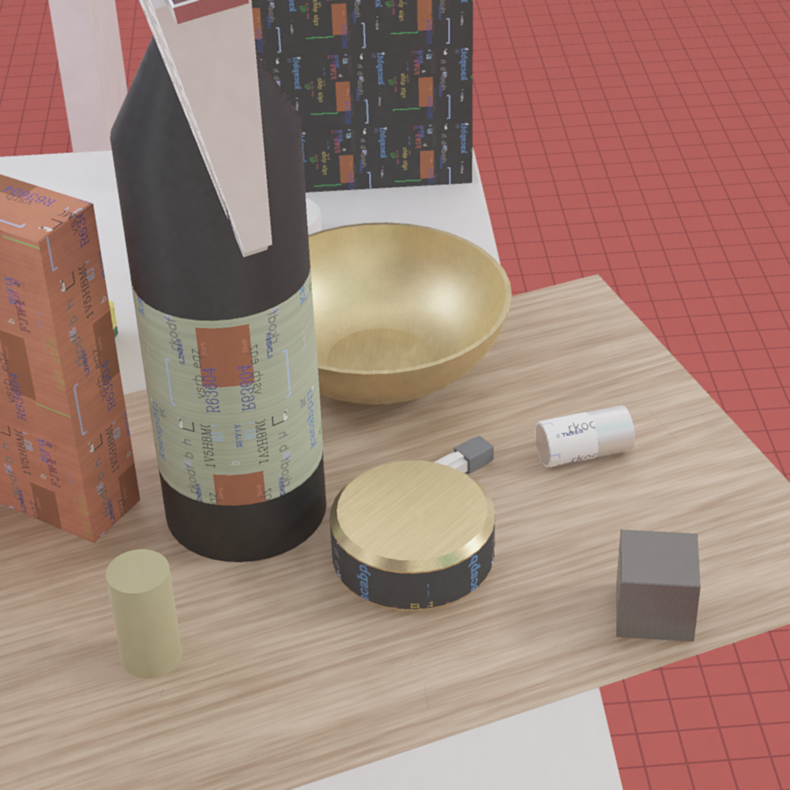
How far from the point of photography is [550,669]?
804 mm

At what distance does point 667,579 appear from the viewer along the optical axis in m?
0.80

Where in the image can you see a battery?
[584, 436]

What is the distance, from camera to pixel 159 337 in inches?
31.23

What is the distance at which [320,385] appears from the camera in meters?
0.93

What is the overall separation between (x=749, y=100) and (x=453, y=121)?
70.17 inches

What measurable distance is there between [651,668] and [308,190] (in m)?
0.49

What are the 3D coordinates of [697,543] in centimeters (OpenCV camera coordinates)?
(14.9, 7.3, 81.7)

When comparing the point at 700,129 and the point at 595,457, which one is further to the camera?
the point at 700,129

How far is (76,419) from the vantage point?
32.87 inches

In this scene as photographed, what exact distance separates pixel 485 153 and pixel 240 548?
6.215 feet

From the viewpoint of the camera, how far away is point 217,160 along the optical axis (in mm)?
511

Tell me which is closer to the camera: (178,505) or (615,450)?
(178,505)

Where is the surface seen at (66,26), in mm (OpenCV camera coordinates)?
(-465, -522, 2342)

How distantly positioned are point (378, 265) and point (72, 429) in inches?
10.81

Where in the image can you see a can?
[412,535]

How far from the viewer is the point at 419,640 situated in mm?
822

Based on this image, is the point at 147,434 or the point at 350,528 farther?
the point at 147,434

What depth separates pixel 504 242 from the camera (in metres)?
2.47
